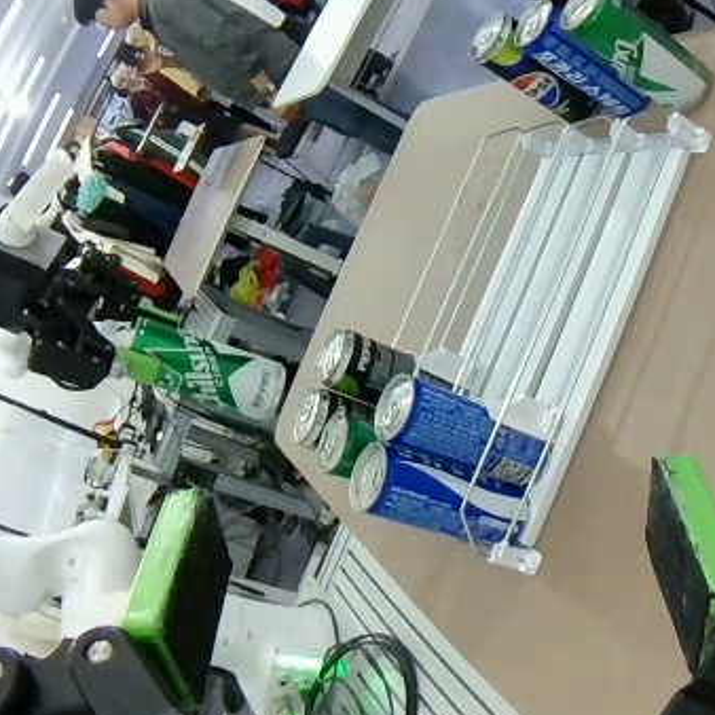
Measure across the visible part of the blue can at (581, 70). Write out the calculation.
Real size ≈ 13.8 cm
Endpoints: (522, 13), (629, 115)
Size in the image = √((629 − 522)² + (115 − 13)²) = 148 px
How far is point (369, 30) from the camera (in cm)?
198.4
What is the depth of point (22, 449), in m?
2.517
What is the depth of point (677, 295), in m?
0.558
